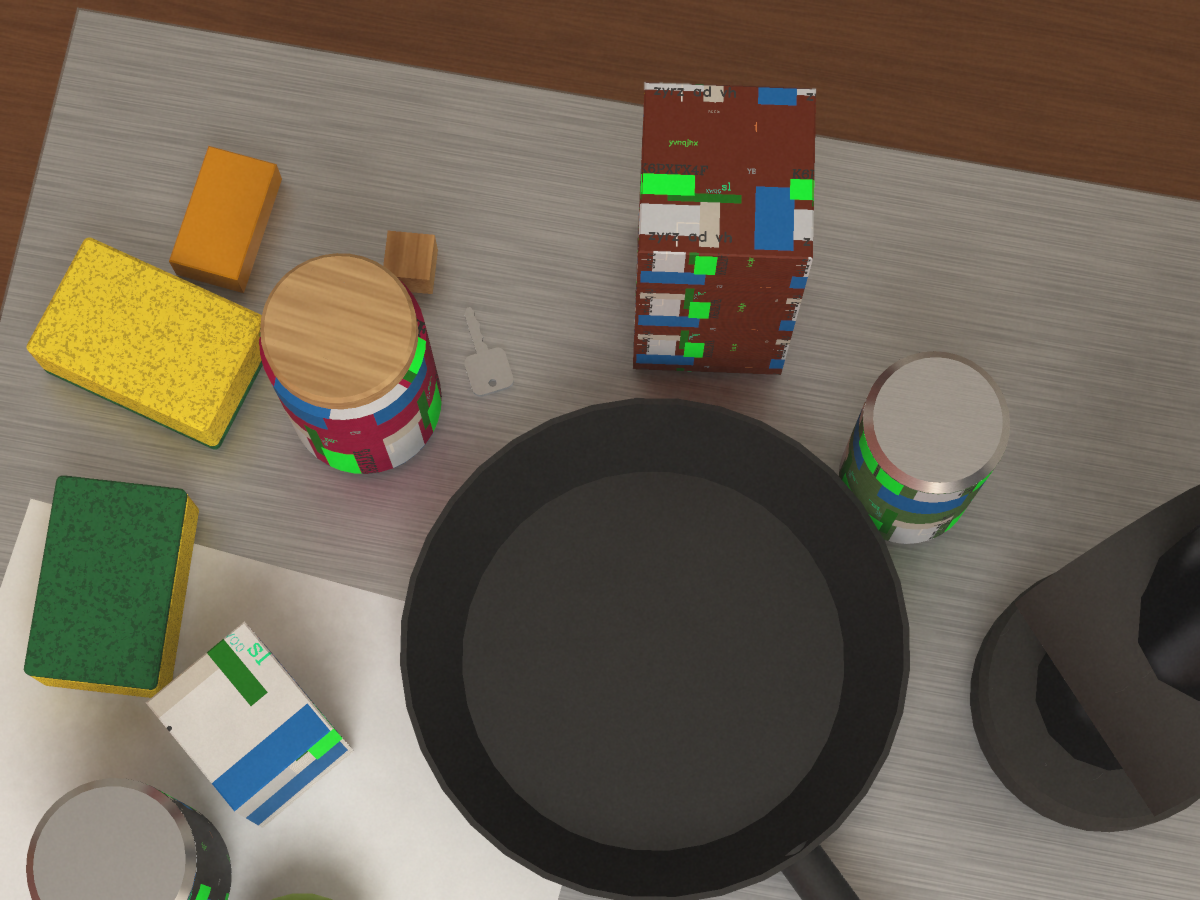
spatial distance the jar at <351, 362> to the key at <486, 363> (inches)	6
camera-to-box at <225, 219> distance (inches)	47
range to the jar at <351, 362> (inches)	42
